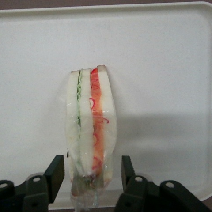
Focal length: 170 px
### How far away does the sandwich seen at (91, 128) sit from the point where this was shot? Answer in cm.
The sandwich seen at (91, 128) sits about 16 cm away.

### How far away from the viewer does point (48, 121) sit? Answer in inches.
Maybe 9 in.

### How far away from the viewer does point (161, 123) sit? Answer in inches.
Its depth is about 9 in.

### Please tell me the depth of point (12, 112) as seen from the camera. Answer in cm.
23 cm.

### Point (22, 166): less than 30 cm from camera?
Yes

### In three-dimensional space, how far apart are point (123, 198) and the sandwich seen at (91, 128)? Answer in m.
About 0.08 m, straight-line.

